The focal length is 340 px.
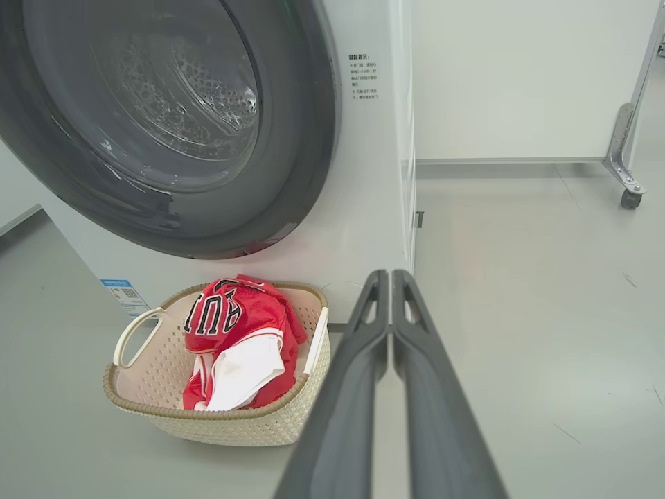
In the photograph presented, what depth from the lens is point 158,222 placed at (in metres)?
0.499

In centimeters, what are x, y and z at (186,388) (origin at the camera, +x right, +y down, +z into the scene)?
(-21.9, 21.1, 54.6)

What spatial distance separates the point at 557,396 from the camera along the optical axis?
1.542 ft

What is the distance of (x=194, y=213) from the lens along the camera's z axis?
479mm

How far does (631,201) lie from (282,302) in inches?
35.45

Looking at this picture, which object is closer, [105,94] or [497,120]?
[105,94]

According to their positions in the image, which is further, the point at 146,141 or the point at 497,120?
the point at 497,120

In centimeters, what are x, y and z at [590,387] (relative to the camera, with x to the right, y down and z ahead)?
(39.1, 21.1, 47.0)

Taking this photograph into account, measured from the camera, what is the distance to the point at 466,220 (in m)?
0.863

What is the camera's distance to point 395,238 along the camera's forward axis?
0.476m

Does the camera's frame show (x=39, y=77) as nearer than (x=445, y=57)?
Yes

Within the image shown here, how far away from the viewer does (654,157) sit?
3.193 ft

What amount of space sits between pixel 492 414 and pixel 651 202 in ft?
2.598

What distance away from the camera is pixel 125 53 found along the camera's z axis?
45.3cm

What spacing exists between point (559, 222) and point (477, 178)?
0.992 feet

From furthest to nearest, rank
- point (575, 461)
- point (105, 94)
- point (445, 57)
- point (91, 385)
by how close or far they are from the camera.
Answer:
point (445, 57) > point (91, 385) > point (105, 94) > point (575, 461)

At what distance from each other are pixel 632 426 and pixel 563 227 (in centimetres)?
49.7

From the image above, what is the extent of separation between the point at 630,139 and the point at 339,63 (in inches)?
37.54

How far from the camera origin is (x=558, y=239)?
74.7 centimetres

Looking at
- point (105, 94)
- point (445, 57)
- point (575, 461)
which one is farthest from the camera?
point (445, 57)

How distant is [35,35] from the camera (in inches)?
16.37

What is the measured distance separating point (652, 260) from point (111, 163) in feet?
3.314

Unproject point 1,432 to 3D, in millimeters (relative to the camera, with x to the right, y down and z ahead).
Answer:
(-553, 306, 607)
